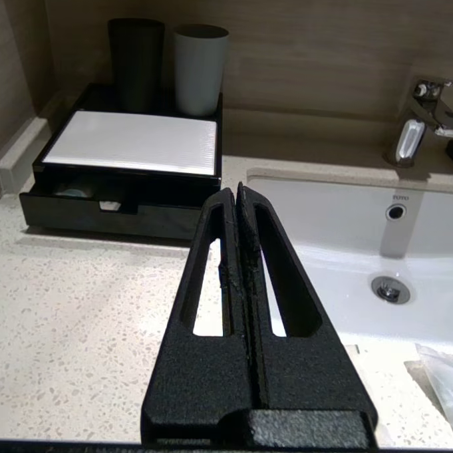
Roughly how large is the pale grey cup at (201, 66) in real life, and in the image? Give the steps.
Actual span ≈ 12.5 cm
Edge pixels: (201, 24), (201, 116)
Span in the image = 116 − 24 = 92 px
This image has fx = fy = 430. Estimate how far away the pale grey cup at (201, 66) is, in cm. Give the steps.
Depth = focal length × actual span ÷ span in the image = 430 × 12.5 ÷ 92 = 58.4 cm
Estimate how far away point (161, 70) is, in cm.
67.1
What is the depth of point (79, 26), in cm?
64.5
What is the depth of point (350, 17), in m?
0.609
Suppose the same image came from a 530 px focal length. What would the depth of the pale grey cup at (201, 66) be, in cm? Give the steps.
Depth = focal length × actual span ÷ span in the image = 530 × 12.5 ÷ 92 = 72.0 cm
